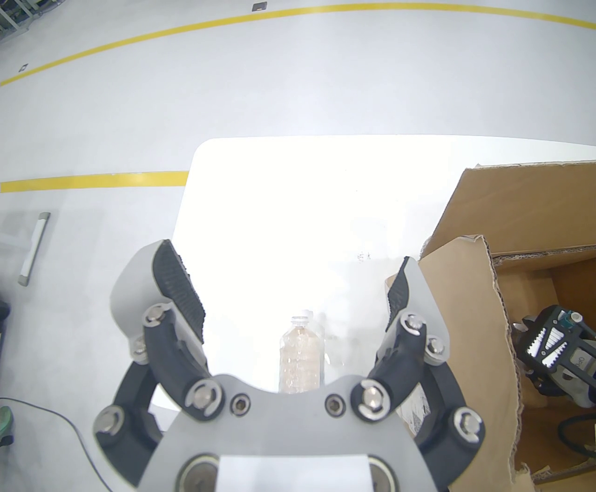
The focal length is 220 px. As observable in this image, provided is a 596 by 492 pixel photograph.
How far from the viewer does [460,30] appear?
4.271 feet

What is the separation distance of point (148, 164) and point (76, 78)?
4.600 feet

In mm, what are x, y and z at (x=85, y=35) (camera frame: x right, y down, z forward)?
(-2033, -2108, 1908)

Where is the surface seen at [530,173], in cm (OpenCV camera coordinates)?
(18.7, -5.8, 15.8)

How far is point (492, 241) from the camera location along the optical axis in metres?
0.225

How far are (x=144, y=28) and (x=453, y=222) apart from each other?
2822mm

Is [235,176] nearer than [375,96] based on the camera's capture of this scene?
Yes

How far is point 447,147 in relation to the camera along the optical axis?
0.455m

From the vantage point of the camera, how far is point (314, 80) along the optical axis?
4.354ft

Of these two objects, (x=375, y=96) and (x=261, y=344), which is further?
(x=375, y=96)

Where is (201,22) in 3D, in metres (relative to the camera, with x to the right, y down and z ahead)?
(-0.713, -1.802, 1.648)

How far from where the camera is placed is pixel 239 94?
1.380m

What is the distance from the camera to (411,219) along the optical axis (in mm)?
427

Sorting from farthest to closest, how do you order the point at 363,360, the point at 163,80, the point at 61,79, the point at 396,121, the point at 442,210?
1. the point at 61,79
2. the point at 163,80
3. the point at 396,121
4. the point at 442,210
5. the point at 363,360

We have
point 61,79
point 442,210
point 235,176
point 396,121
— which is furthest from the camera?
point 61,79

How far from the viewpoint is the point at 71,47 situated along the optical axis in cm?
188.8

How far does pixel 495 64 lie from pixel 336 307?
1.875 metres

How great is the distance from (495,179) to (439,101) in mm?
1439

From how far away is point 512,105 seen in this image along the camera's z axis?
1121 millimetres

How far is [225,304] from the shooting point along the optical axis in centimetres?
43.3

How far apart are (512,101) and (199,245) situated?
5.858 ft

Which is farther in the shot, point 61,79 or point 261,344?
point 61,79

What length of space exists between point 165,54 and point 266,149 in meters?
1.883
